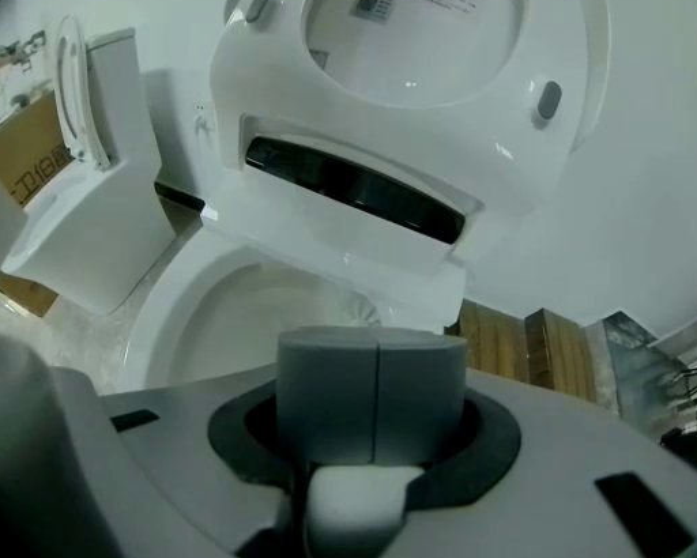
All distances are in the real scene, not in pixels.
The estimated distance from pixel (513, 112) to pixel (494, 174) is 6.1 centimeters.
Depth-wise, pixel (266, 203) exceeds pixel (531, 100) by 16.1 centimeters.
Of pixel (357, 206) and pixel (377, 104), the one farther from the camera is pixel (357, 206).
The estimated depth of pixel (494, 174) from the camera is 15.3 centimeters.
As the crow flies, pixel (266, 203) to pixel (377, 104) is 18.5 centimeters.
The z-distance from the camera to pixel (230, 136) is 21.6 centimeters.
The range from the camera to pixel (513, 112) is 11.2 centimeters.
